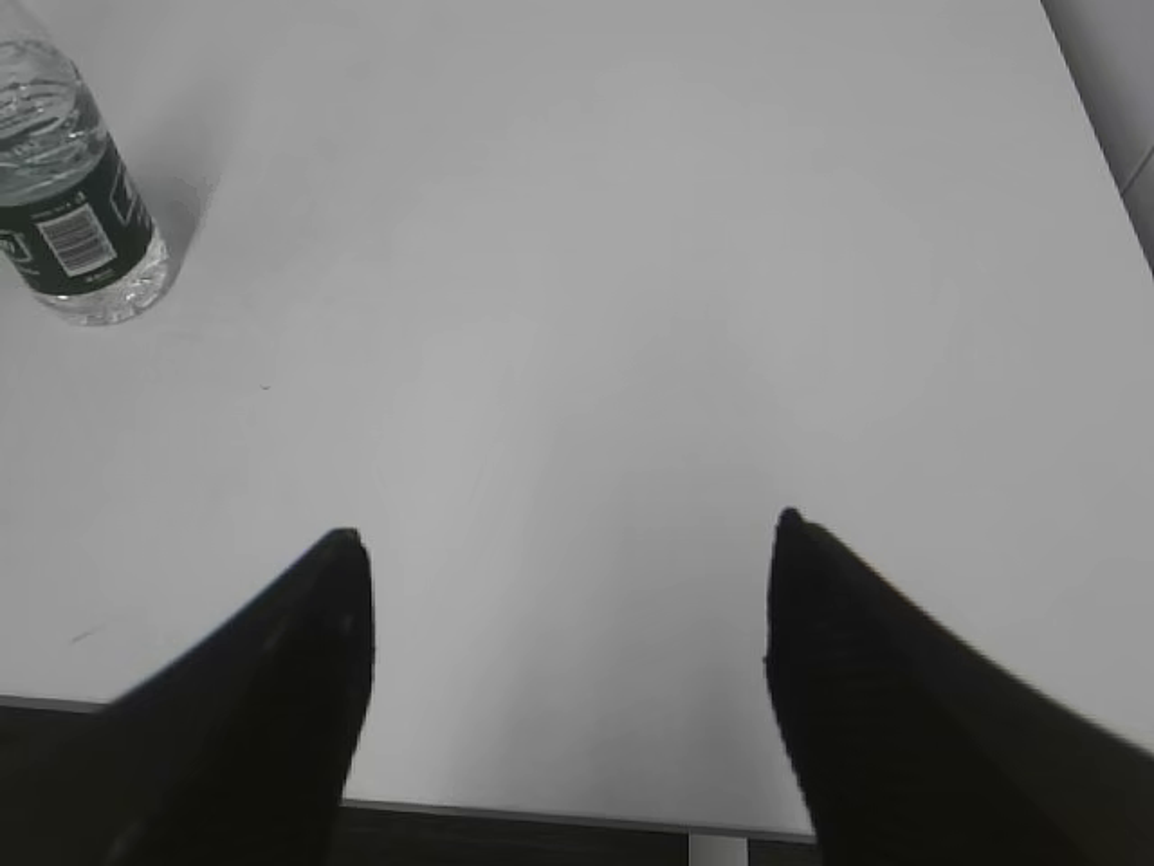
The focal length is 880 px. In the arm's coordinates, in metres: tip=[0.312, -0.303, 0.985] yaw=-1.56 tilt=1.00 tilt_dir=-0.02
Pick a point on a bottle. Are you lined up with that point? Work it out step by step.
Bottle: pixel (73, 208)
Where the gripper would land if it went straight down: (534, 819)
Offset right in the image ≈ -0.188 m
Offset up in the image ≈ 0.218 m
Image right, in the arm's axes = (cos(yaw), sin(yaw)) = (cos(-1.56), sin(-1.56)) = (0.011, -1.000)
Image up, in the arm's axes = (-sin(yaw), cos(yaw)) = (1.000, 0.011)
Move = offset right × image right + offset up × image up = -0.188 × (0.011, -1.000) + 0.218 × (1.000, 0.011) = (0.216, 0.190) m
New position = tip + move = (0.312, -0.303) + (0.216, 0.190) = (0.528, -0.113) m
Length of the move = √(0.216² + 0.190²) = 0.288 m
Lined up (within 0.02 m)? 0.288 ≥ 0.02, so no
